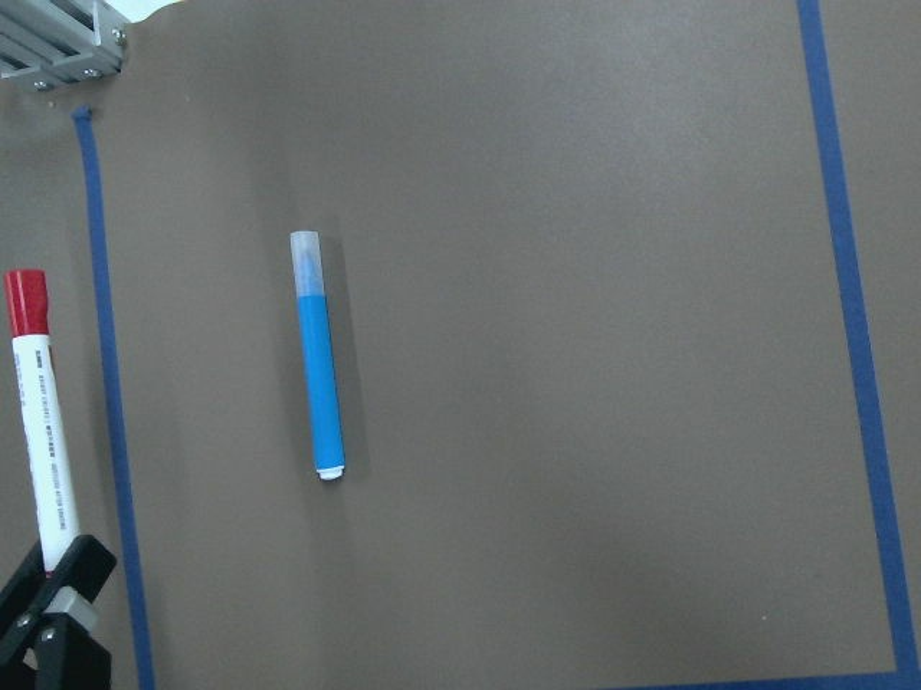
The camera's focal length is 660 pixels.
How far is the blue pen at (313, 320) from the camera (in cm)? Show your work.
Physical size ≈ 13.3 cm
Endpoints: (304, 232), (331, 479)
Apparent size = √((331 − 304)² + (479 − 232)²) = 248 px
Distance from the camera = focal length × physical size / apparent size = 660 × 13.3 / 248 = 35.4 cm
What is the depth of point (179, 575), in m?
0.37
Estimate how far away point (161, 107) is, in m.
0.39
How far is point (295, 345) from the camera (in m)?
0.37
